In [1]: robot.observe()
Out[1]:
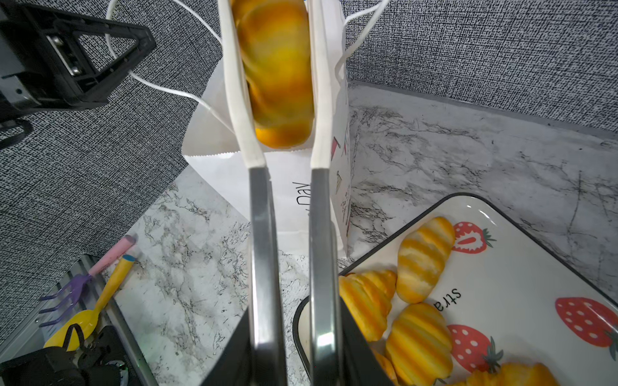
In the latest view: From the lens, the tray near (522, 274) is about 0.29 m away.
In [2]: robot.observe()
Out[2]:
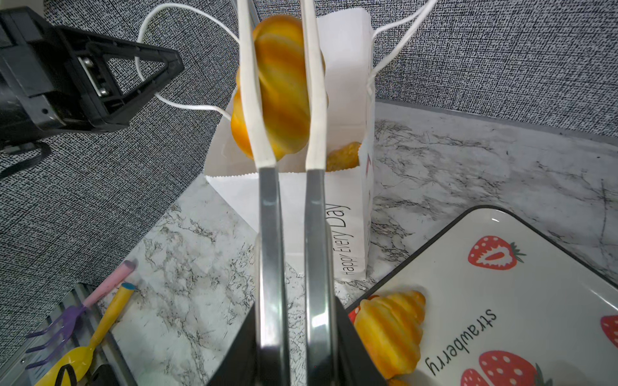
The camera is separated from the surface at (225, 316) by 0.37 m.
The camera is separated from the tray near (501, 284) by 0.29 m.
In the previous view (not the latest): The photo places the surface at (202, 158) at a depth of 0.17 m.
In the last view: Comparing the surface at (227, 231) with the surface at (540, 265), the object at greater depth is the surface at (227, 231).
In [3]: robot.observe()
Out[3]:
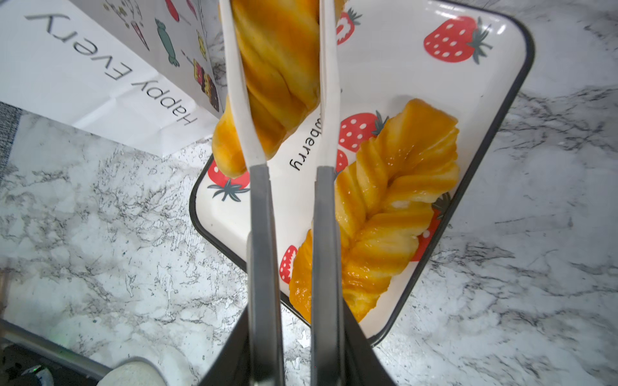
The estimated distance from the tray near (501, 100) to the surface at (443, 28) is 0.10 m.
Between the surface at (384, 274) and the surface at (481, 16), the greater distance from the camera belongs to the surface at (481, 16).
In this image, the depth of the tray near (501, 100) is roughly 0.21 m.
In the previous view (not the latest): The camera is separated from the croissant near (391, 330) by 0.26 m.
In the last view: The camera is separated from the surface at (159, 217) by 0.31 m.
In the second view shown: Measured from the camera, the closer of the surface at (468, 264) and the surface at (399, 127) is the surface at (468, 264).
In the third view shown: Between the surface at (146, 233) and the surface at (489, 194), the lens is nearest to the surface at (489, 194).
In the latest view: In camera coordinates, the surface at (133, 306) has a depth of 0.30 m.
